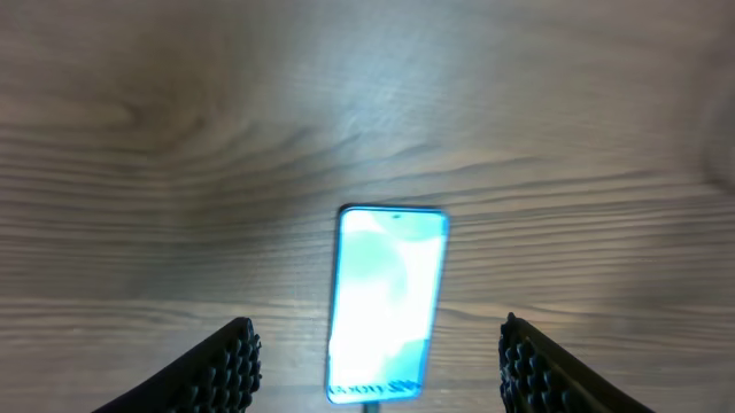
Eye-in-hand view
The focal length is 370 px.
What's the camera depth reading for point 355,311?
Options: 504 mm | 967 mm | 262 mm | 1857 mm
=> 262 mm
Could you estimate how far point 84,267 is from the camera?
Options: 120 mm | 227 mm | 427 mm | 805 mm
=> 227 mm
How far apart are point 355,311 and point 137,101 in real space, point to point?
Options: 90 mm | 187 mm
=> 187 mm
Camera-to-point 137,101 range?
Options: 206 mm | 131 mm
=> 206 mm
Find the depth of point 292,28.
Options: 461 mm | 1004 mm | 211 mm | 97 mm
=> 211 mm
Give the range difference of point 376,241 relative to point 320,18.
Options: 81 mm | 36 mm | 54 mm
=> 36 mm
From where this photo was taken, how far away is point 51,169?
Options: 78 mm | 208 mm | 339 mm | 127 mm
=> 208 mm
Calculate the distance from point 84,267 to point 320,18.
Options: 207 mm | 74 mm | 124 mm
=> 207 mm
